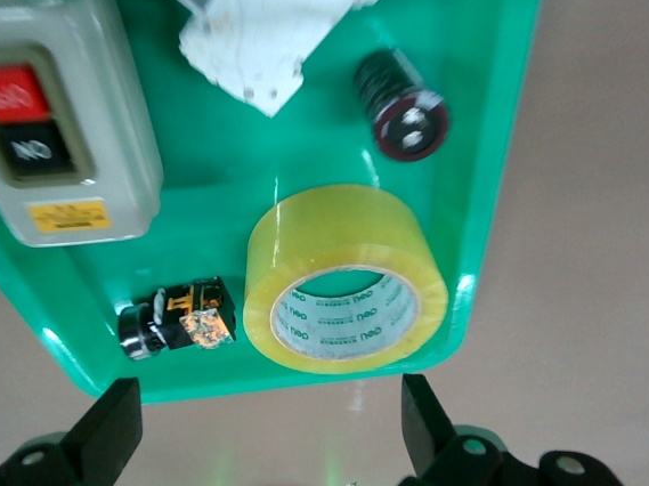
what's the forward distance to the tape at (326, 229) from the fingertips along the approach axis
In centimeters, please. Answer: ~6.1 cm.
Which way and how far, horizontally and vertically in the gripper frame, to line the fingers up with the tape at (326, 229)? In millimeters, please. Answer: Right 23 mm / up 51 mm.
